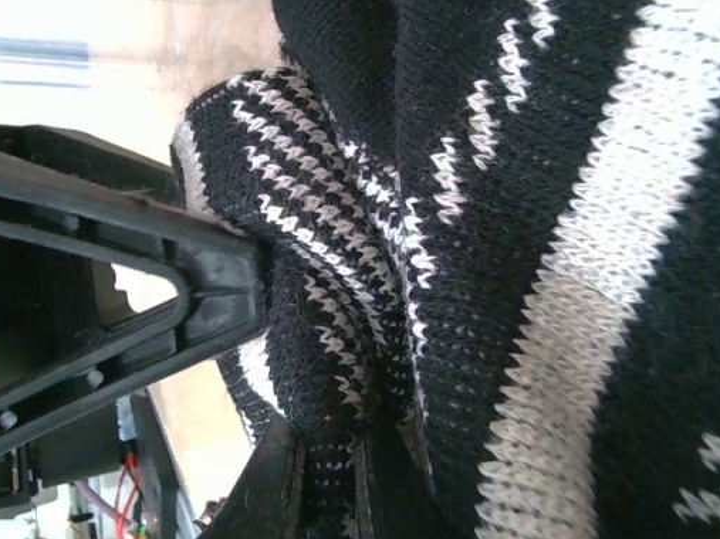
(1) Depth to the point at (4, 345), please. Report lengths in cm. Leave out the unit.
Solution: 11.7
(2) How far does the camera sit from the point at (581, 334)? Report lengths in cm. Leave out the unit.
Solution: 6.1
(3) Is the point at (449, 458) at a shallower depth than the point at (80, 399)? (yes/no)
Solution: Yes
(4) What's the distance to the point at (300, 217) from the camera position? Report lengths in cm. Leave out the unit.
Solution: 7.7
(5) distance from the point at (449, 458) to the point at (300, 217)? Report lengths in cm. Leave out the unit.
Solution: 3.6
